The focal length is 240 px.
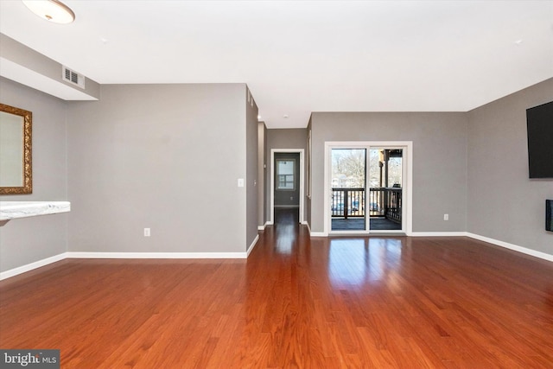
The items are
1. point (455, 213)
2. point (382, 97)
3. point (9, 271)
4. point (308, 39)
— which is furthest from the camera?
point (455, 213)

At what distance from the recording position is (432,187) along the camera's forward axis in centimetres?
505

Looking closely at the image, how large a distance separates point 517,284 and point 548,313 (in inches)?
26.2

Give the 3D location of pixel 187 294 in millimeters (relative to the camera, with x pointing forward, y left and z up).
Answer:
(2486, 915, -1134)

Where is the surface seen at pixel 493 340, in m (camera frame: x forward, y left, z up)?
(1.76, -1.59, -1.14)

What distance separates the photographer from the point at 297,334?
1.81 meters

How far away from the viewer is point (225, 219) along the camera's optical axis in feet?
11.9

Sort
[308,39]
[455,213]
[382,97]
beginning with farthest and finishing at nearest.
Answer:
[455,213], [382,97], [308,39]

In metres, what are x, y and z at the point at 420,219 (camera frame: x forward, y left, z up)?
(5.07, -3.03, -0.75)

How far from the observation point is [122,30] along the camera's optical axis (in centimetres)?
231

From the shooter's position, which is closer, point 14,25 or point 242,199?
point 14,25

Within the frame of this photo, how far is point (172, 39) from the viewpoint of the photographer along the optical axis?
2.46 m

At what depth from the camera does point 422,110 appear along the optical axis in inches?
194

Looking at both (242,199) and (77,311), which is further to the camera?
(242,199)

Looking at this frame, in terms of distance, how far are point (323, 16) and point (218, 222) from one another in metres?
2.86

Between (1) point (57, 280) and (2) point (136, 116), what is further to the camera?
(2) point (136, 116)

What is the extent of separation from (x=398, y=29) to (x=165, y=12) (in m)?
2.13

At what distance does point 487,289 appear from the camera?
101 inches

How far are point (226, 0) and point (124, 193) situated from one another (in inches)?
119

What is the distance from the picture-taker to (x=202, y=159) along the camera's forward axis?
11.9 feet

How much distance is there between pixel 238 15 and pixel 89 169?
10.5ft

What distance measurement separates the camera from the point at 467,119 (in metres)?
5.03

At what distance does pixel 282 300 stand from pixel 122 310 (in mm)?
1451
